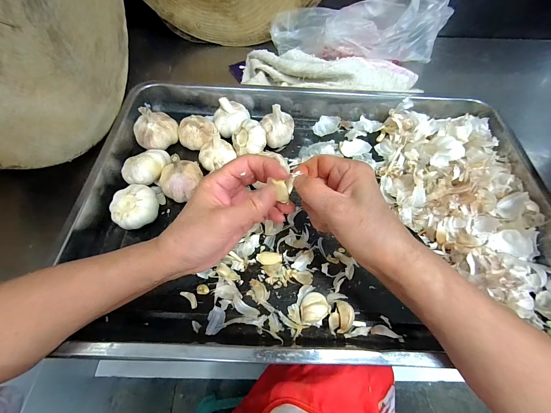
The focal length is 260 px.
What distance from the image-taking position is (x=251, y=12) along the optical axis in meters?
0.510

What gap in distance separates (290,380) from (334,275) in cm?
20.7

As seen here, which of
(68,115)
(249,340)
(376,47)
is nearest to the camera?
(249,340)

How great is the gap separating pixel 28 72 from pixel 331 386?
0.561 meters

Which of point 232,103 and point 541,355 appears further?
point 232,103

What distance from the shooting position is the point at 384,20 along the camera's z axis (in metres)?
0.461

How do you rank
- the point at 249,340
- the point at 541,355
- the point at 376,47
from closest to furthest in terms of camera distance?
the point at 541,355, the point at 249,340, the point at 376,47

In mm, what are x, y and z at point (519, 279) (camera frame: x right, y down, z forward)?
(265, 79, 278)

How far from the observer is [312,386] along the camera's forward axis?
38.3cm

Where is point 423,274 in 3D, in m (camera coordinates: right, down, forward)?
(0.113, 0.052, 0.195)

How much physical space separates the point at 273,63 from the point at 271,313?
1.347ft

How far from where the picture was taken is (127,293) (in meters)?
0.221

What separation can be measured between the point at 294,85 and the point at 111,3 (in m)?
0.329

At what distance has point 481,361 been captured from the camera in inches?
7.49

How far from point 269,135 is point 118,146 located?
21.9 cm

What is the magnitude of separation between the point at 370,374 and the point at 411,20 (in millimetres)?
571

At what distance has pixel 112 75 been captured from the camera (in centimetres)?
43.7

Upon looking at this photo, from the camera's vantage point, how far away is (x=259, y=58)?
0.466 metres

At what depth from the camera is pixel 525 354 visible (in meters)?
0.179

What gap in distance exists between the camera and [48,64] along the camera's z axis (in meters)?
0.317

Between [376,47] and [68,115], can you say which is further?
[376,47]

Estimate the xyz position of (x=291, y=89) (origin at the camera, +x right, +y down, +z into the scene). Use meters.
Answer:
(0.029, -0.214, 0.466)

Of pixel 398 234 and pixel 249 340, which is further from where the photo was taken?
pixel 249 340
